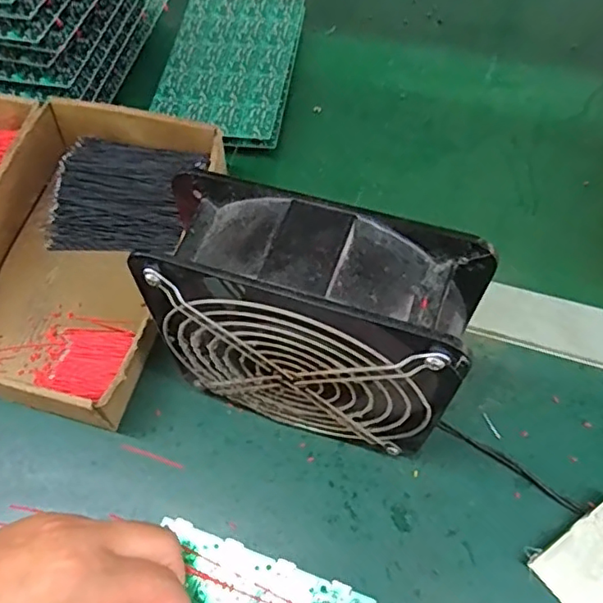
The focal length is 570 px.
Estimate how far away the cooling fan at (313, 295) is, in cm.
30.3
